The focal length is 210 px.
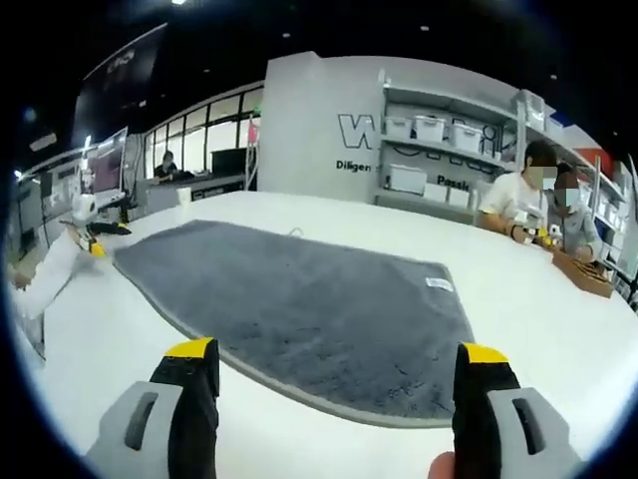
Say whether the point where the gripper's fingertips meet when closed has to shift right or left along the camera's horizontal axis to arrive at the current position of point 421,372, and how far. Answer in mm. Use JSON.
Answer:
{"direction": "right", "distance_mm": 82}

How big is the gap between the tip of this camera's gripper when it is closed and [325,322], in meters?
0.125

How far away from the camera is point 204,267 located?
32.9 centimetres

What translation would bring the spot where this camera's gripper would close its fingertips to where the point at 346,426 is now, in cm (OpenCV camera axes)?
(0.2, 9.4, 0.4)

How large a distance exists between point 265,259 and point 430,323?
29.7 cm

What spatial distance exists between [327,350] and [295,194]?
2814mm

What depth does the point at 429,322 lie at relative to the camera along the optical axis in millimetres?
252

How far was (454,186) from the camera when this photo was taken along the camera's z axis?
87.57 inches

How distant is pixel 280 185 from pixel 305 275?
8.954 feet

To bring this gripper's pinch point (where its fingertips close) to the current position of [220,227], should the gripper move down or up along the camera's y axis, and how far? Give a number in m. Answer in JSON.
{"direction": "up", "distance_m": 0.116}

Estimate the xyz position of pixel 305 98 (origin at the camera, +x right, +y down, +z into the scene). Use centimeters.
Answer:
(-34.2, -200.7, 227.7)

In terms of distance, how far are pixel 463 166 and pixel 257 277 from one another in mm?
2706

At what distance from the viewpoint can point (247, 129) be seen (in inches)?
129.07

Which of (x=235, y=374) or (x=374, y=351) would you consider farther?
(x=374, y=351)

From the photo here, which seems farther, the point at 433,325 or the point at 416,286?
the point at 416,286

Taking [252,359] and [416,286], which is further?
[416,286]

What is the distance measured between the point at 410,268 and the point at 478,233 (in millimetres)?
613

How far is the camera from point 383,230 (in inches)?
24.95

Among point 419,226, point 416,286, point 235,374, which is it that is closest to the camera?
point 235,374

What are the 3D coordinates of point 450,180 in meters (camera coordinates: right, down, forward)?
(1.468, -0.853, 2.218)

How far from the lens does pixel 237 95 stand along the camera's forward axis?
304.7 cm

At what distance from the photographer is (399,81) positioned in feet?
6.390

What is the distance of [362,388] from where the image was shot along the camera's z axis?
0.165m

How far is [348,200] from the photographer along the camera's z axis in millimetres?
2723

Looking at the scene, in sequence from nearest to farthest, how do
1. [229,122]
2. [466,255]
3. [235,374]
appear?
1. [235,374]
2. [466,255]
3. [229,122]

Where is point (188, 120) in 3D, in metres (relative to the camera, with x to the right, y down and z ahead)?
(-3.485, -3.157, 3.563)

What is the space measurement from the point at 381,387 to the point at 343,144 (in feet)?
9.012
